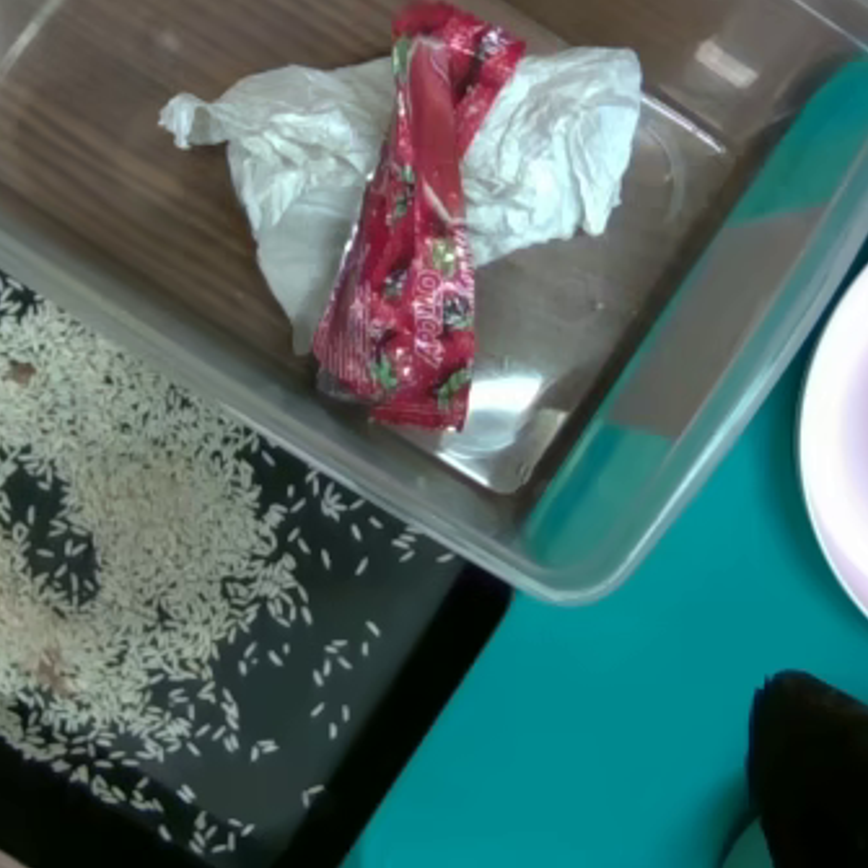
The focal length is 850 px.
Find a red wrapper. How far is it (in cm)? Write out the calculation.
Location: (397, 322)
Edges: (383, 422), (447, 7)
Span in the image = sqrt((447 - 383)^2 + (422 - 7)^2) = 420 px
Physical span: about 13.3 cm
Depth = focal length * physical span / span in the image = 850 * 13.3 / 420 = 26.9 cm
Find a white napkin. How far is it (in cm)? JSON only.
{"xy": [301, 120], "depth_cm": 26.0}
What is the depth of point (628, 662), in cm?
32.3
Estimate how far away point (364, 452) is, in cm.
25.8
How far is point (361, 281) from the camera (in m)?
0.27
